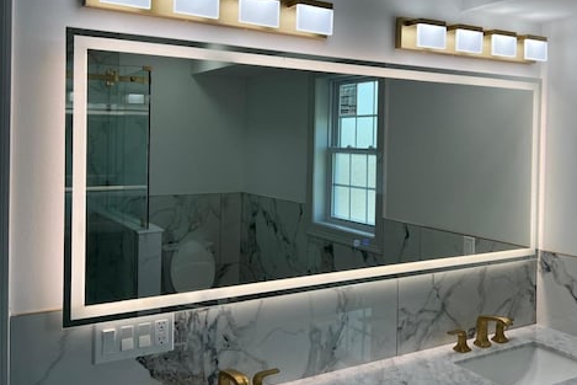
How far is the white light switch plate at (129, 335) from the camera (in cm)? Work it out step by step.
Edge pixels: (93, 344), (175, 330)
Physical size ≈ 23.9 cm
Apparent size = sqrt((175 - 93)^2 + (344 - 330)^2) = 83 px
Focal length ≈ 620 px
Distance from the camera = focal length * physical size / apparent size = 620 * 23.9 / 83 = 178.5 cm
